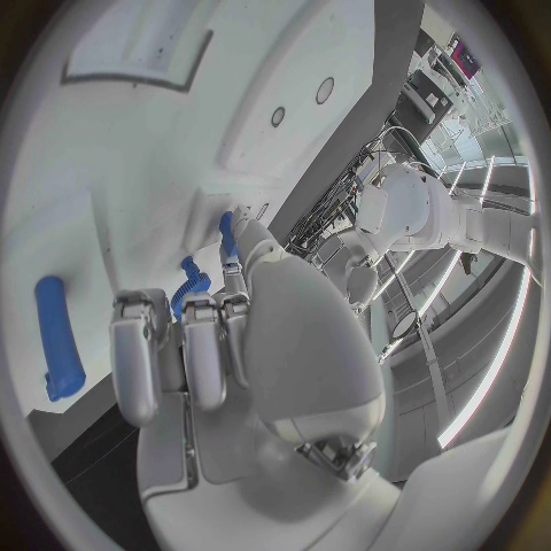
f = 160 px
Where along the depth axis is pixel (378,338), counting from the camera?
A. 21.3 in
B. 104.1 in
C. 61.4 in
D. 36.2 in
B. 104.1 in
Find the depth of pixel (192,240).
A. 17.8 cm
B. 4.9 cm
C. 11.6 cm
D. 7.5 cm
C. 11.6 cm
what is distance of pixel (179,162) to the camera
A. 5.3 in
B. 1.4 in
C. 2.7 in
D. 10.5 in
C. 2.7 in
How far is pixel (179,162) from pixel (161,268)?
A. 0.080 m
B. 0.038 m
A. 0.080 m
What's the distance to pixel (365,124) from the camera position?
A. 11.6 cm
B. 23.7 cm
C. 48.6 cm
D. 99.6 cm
B. 23.7 cm
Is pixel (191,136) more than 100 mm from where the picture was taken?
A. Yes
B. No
B. No
